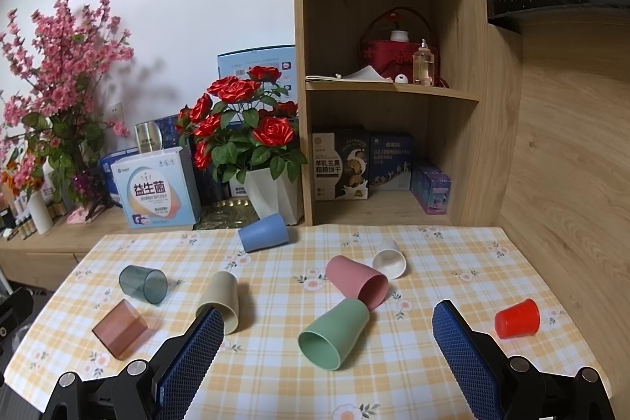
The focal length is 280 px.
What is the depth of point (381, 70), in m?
0.691
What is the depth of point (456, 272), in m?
0.555
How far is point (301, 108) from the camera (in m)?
0.566
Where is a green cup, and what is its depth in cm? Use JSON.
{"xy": [328, 339], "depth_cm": 34.4}
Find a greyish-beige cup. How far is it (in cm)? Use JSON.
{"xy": [222, 292], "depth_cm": 42.9}
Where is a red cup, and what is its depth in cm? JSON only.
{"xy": [521, 318], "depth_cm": 36.6}
